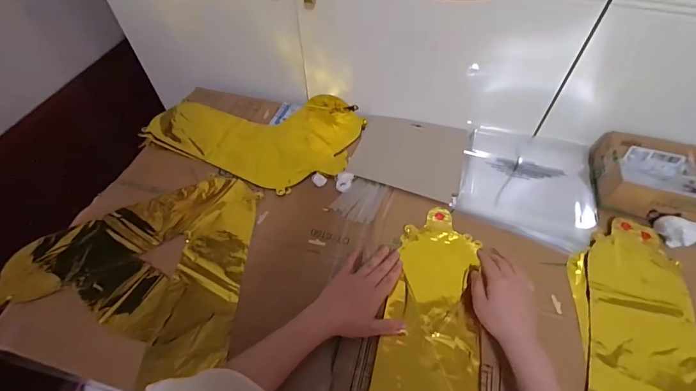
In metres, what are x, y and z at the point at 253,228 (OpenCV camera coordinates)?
(-0.156, 0.055, 0.599)

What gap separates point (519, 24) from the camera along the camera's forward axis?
573 millimetres

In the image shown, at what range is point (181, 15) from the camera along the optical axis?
952mm

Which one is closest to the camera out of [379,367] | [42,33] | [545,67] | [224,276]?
[379,367]

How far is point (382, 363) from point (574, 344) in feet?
0.862

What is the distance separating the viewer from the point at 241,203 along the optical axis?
0.628m

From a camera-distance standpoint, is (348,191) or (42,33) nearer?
(348,191)

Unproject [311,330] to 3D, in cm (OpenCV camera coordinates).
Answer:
(-4.6, 17.3, 46.3)

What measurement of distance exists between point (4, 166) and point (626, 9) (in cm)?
117.5

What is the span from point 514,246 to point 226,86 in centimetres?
92.4

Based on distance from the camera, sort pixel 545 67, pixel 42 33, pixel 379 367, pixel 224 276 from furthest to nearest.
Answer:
pixel 42 33, pixel 545 67, pixel 224 276, pixel 379 367

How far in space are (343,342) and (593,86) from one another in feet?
1.861

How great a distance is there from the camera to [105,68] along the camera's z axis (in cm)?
96.7

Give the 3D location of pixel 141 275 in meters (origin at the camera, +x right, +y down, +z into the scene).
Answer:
(-0.316, 0.123, 0.554)

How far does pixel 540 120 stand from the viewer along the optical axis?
67.7 centimetres

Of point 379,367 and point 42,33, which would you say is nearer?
point 379,367

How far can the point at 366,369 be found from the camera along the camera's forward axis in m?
0.476

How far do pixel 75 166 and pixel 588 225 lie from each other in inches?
46.17

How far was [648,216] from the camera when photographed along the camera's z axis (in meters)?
0.602

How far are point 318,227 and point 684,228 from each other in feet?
1.886

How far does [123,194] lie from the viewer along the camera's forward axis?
0.645 m

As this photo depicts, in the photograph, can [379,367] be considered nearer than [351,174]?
Yes

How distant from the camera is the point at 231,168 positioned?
0.676m
